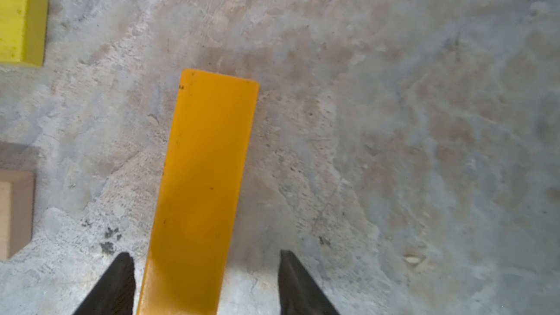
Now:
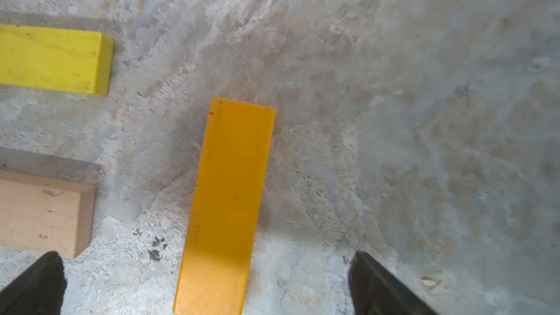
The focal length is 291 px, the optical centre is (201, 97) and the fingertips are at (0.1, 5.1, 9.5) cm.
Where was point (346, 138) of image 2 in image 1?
[322, 104]
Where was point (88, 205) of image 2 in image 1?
[24, 196]
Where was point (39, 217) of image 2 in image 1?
out of view
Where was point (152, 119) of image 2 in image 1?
[98, 92]
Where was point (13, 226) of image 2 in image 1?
out of view
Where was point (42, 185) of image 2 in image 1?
out of view
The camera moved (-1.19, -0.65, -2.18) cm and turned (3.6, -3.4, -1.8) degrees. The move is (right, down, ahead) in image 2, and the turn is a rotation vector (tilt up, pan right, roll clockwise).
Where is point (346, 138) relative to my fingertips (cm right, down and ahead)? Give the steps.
In image 1: (322, 104)
Lens distortion: small, but non-square pixels can throw off triangulation
Depth ≈ 13.7 cm
Right of the camera = (x − centre x) × depth / focal length = (346 − 201) × 13.7 / 291 = 6.8 cm
Down from the camera = (y − centre y) × depth / focal length = (138 − 97) × 13.7 / 291 = 1.9 cm
Offset = (right, down, depth) − fingertips = (6.8, 1.9, 13.7) − (0.1, 5.1, 9.5) = (6.7, -3.2, 4.2) cm
Is that point where the fingertips would close? no
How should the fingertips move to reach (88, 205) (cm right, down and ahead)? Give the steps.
In image 1: (24, 196)
Lens distortion: small
Without the rotation = (24, 196) rotated by (-3.6, 3.4, 1.8) degrees = (40, 208)
Disparity in x = 40 − 88 = -48 px
Pixels from centre = 40 − 201 = -161 px
Depth = (focal length × move right − pixels from centre × move ahead) / disparity = (291 × (-1.19) − (-161) × (-2.18)) / (-48) = (-346.29 − 350.98) / (-48) = -697.27 / (-48) = 14.5 cm
Right of the camera ≈ -5.6 cm
Down from the camera ≈ 5.0 cm
Offset = (right, down, depth) − fingertips = (-5.6, 5.0, 14.5) − (0.1, 5.1, 9.5) = (-5.7, -0.1, 5.0) cm
Is that point where the fingertips would close? no
